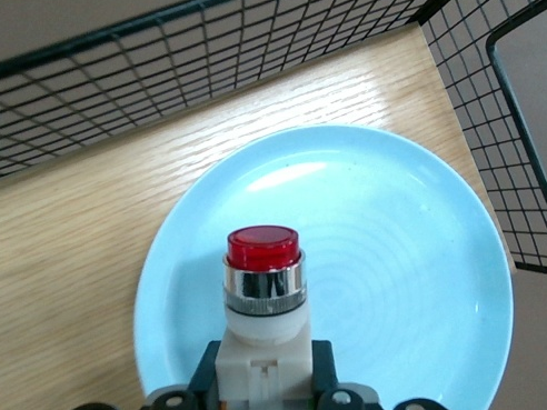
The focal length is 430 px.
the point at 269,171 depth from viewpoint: 9 inches
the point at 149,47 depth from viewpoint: 10 inches
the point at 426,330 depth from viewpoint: 10 inches
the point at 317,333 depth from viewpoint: 10 inches
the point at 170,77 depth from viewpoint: 10 inches
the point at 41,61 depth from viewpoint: 7 inches
